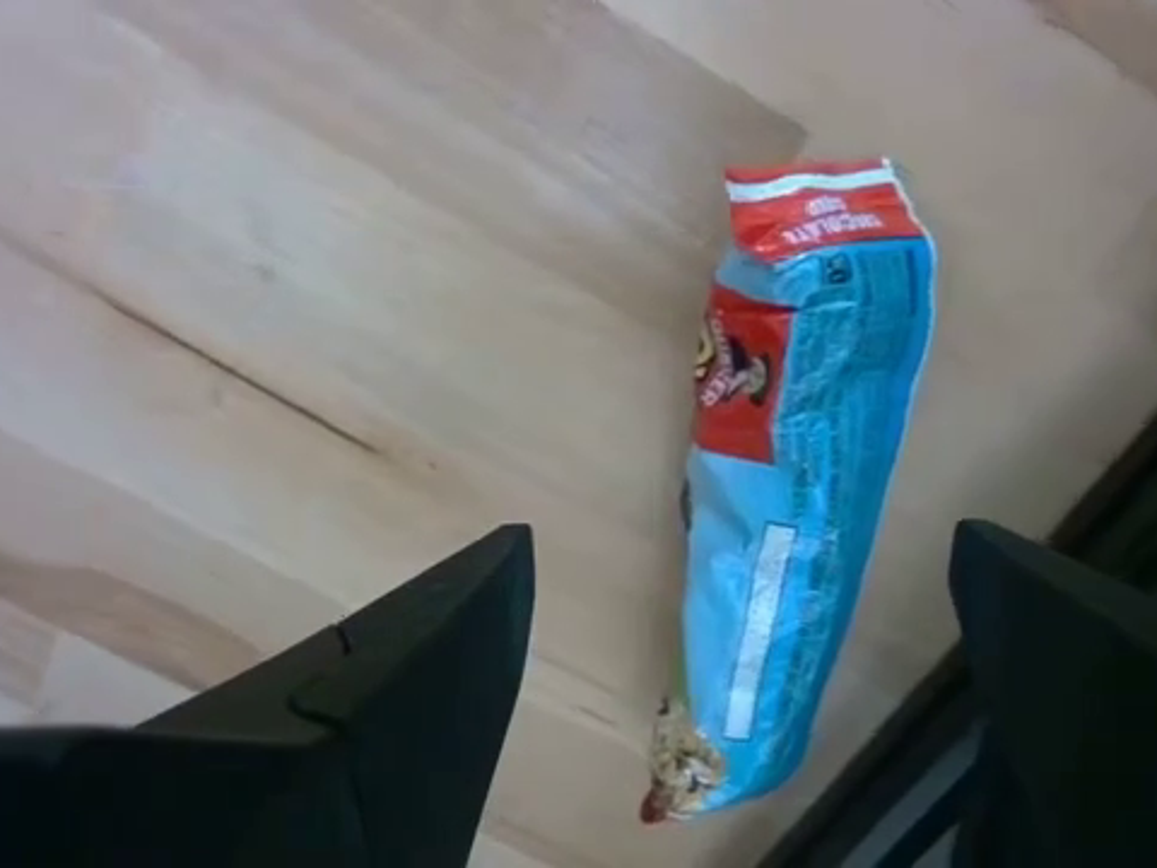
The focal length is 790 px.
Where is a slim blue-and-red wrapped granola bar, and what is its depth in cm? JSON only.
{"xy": [794, 471], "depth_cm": 12.9}
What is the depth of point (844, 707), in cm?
17.1
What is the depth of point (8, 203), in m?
0.14
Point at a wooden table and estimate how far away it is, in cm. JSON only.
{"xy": [283, 266], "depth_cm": 14.5}
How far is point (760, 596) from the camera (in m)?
0.14
